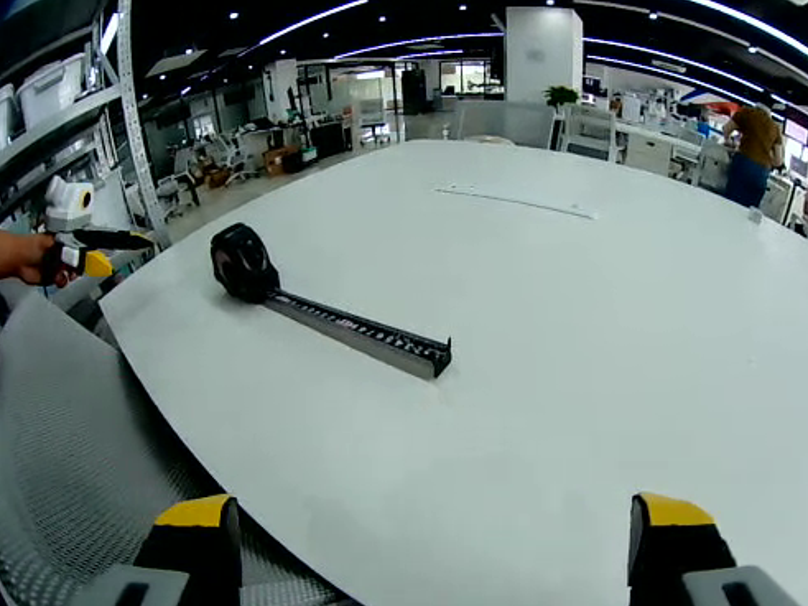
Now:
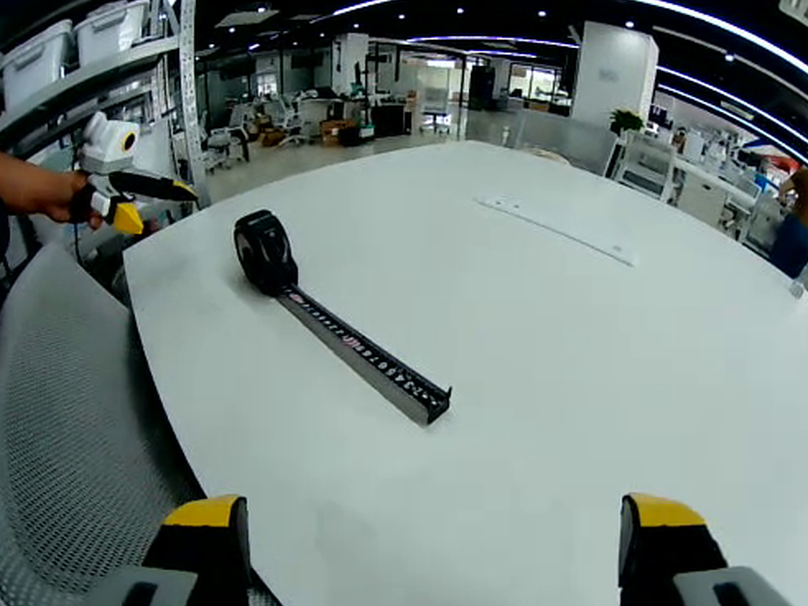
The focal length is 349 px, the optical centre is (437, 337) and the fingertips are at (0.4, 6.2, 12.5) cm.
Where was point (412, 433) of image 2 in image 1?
[419, 390]
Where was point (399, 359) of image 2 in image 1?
[394, 327]
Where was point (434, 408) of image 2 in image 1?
[439, 360]
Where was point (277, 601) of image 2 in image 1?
[324, 583]
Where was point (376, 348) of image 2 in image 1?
[369, 323]
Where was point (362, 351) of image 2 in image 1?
[357, 328]
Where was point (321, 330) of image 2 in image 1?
[312, 320]
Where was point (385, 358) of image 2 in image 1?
[381, 329]
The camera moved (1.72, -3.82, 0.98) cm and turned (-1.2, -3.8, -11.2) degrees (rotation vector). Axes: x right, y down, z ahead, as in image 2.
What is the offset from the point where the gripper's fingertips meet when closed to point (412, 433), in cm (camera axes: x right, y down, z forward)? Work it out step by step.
Match in image 1: (419, 390)
Lens distortion: small
With the camera's turn undone = (419, 390) rotated by (1.2, 3.8, 11.2) degrees = (433, 380)
Shift in y = 380 - 433 = -53 px
Pixels from centre = 380 - 337 = 43 px
Depth = (focal length * move down - pixels from centre * move ahead) / shift = (349 * (-3.82) - 43 * 0.98) / (-53) = (-1333.18 - 42.14) / (-53) = -1375.32 / (-53) = 25.9 cm
Right of the camera ~ -1.9 cm
Down from the camera ~ 7.3 cm
Offset = (right, down, depth) - fingertips = (-1.9, 7.3, 25.9) - (0.4, 6.2, 12.5) = (-2.3, 1.1, 13.4) cm
Between the fingers? no
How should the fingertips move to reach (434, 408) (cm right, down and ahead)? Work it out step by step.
Match in image 1: (439, 360)
Lens distortion: small
With the camera's turn undone = (439, 360) rotated by (1.2, 3.8, 11.2) degrees = (458, 355)
Shift in y = 355 - 408 = -53 px
Pixels from centre = 355 - 337 = 18 px
Depth = (focal length * move down - pixels from centre * move ahead) / shift = (349 * (-3.82) - 18 * 0.98) / (-53) = (-1333.18 - 17.64) / (-53) = -1350.82 / (-53) = 25.5 cm
Right of the camera = (x - centre x) * depth / focal length = (434 - 437) * 25.5 / 349 = -0.2 cm
Down from the camera = (y - centre y) * depth / focal length = (408 - 337) * 25.5 / 349 = 5.2 cm
Offset = (right, down, depth) - fingertips = (-0.2, 5.2, 25.5) - (0.4, 6.2, 12.5) = (-0.6, -1.0, 13.0) cm
Between the fingers? no
